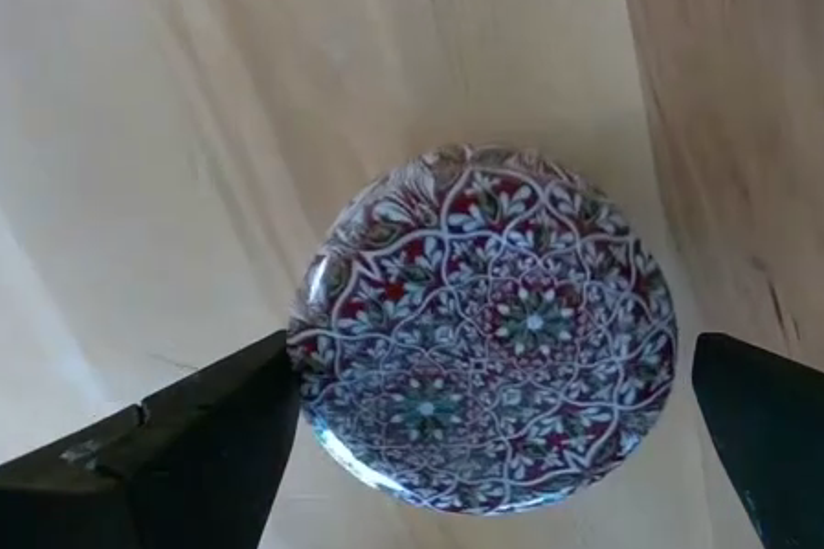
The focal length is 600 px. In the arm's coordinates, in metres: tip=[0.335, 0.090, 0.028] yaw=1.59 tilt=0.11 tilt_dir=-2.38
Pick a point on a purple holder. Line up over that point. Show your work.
Purple holder: pixel (485, 325)
Spot straight below the gripper: (507, 372)
Error right in the picture ≈ -0.004 m
Error up in the picture ≈ 0.014 m
Picture right, in the arm's axes = (cos(yaw), sin(yaw)) = (cos(1.59), sin(1.59)) = (-0.019, 1.000)
Picture up, in the arm's axes = (-sin(yaw), cos(yaw)) = (-1.000, -0.019)
Move = error right × picture right + error up × picture up = -0.004 × (-0.019, 1.000) + 0.014 × (-1.000, -0.019) = (-0.014, -0.004) m
Goal = tip + move = (0.335, 0.090) + (-0.014, -0.004) = (0.321, 0.086) m
Length of the move = √((-0.014)² + (-0.004)²) = 0.015 m
Lined up to begin with (within 0.02 m)? 0.015 < 0.02, so yes
